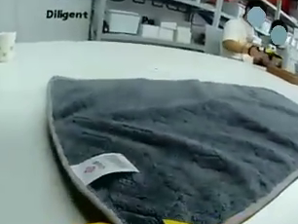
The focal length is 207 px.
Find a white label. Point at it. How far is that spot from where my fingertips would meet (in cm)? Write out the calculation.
Where the fingertips would meet: pixel (130, 210), depth ~ 12.4 cm
White label: pixel (103, 167), depth ~ 16.5 cm
Forward = object depth - fingertip depth = 16.5 - 12.4 = 4.1 cm
Right of the fingertips ~ -2.2 cm
Down from the fingertips ~ -2.1 cm
Distance = sqrt(forward**2 + right**2 + down**2) = sqrt(4.1**2 + (-2.2)**2 + (-2.1)**2) = 5.1 cm
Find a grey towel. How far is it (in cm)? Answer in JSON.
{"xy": [199, 141], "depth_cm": 22.5}
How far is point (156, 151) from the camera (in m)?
0.20
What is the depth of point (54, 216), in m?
0.13
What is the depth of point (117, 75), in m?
0.45
